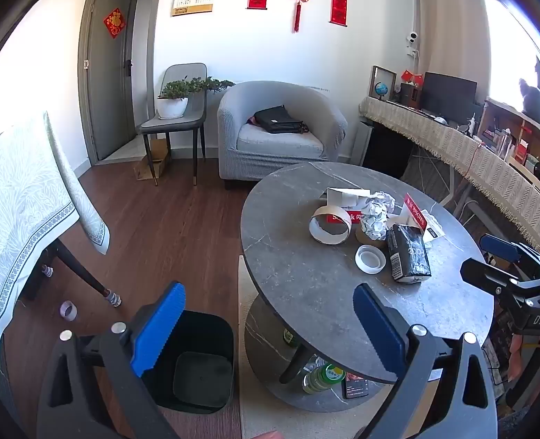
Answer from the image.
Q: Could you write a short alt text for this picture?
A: Blue-tipped robot grippers reach around a round table cluttered with small items in a living room.
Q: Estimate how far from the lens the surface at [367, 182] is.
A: 17.0 inches
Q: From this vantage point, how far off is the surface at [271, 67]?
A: 51.2 inches
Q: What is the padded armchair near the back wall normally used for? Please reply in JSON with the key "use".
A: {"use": "sitting"}
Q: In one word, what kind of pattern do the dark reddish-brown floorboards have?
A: Woodgrain
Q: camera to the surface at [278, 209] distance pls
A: 12.4 inches
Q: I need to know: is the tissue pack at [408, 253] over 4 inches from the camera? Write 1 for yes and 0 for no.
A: 1
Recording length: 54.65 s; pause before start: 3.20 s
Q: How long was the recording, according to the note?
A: The recording was 54.65 s long.
